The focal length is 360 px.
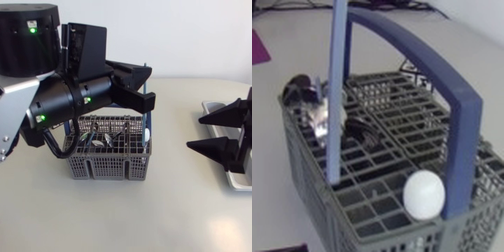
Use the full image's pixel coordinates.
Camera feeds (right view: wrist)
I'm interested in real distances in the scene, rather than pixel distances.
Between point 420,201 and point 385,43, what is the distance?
65.1 centimetres

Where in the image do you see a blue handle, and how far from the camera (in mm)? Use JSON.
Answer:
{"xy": [458, 95], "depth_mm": 197}

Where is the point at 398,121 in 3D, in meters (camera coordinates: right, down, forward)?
(0.019, -0.005, 0.341)

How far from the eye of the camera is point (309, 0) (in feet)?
3.813

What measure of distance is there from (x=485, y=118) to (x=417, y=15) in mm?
572

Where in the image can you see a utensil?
[338,54]

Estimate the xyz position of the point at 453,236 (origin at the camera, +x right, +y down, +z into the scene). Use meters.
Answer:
(0.057, 0.085, 0.262)

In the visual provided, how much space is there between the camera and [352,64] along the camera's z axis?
2.397 feet

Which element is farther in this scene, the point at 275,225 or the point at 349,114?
the point at 275,225

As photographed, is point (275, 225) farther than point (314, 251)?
Yes

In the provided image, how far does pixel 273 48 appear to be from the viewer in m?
0.804

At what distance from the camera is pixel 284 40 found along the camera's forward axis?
2.772ft

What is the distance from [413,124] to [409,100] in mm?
47

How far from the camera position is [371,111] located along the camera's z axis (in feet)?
1.160

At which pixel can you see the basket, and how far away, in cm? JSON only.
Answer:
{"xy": [401, 213], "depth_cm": 24.3}

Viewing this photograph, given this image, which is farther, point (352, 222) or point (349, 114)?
point (349, 114)

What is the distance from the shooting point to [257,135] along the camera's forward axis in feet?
1.697

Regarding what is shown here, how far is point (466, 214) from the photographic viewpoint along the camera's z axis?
250 mm

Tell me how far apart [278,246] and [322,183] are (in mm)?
138

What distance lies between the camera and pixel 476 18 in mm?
949
